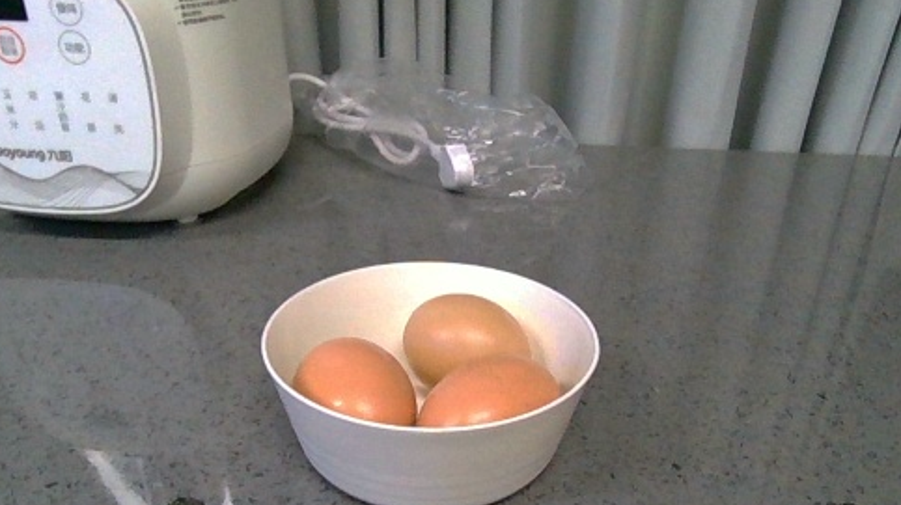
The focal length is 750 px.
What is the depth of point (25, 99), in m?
0.403
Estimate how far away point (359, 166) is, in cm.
61.6
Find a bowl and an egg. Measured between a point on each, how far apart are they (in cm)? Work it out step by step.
Bowl: pixel (403, 468), depth: about 23.3 cm
Egg: pixel (349, 375), depth: about 25.3 cm
Difference in the image plane: about 3.5 cm
Depth difference = 25.3 - 23.3 = 2.0 cm
Total distance = sqrt(difference in the image plane^2 + depth difference^2) = sqrt(3.5^2 + 2.0^2) = 4.0 cm
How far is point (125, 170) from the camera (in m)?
0.421
